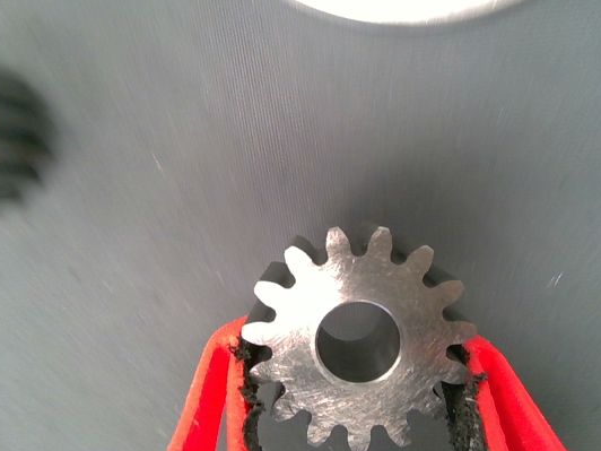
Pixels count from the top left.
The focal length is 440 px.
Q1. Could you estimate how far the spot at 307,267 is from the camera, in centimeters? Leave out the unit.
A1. 7.7

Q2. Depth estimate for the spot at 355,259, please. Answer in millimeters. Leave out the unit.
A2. 77

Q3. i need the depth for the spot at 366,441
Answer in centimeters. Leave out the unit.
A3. 7.7

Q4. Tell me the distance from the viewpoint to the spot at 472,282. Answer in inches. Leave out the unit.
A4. 4.7

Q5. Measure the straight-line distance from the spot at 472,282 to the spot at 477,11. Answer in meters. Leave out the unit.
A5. 0.071

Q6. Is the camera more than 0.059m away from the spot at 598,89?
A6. Yes

